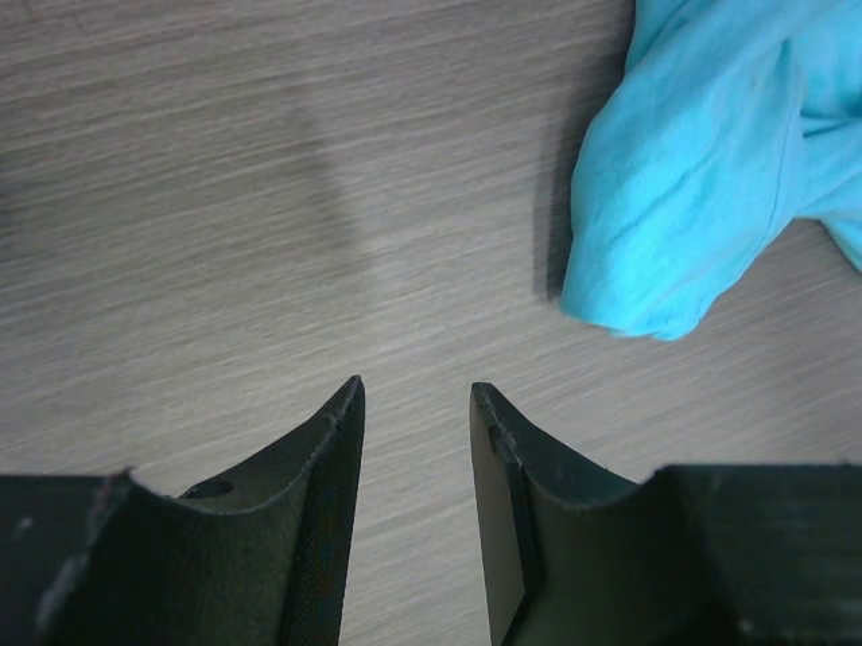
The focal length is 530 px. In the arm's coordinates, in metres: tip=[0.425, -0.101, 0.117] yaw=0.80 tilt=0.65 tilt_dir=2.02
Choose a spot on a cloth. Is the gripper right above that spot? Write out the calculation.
Cloth: at (725, 137)
Where the gripper would land: (366, 308)
Offset right in the image ≈ 0.144 m
Offset up in the image ≈ 0.074 m
Image right, in the arm's axes = (cos(yaw), sin(yaw)) = (cos(0.80), sin(0.80)) = (0.697, 0.717)
Image up, in the arm's axes = (-sin(yaw), cos(yaw)) = (-0.717, 0.697)
Move = offset right × image right + offset up × image up = 0.144 × (0.697, 0.717) + 0.074 × (-0.717, 0.697) = (0.047, 0.155) m
Goal = tip + move = (0.425, -0.101) + (0.047, 0.155) = (0.472, 0.054) m
Distance to move = √(0.047² + 0.155²) = 0.162 m
Lined up (within 0.02 m)? 0.162 ≥ 0.02, so no
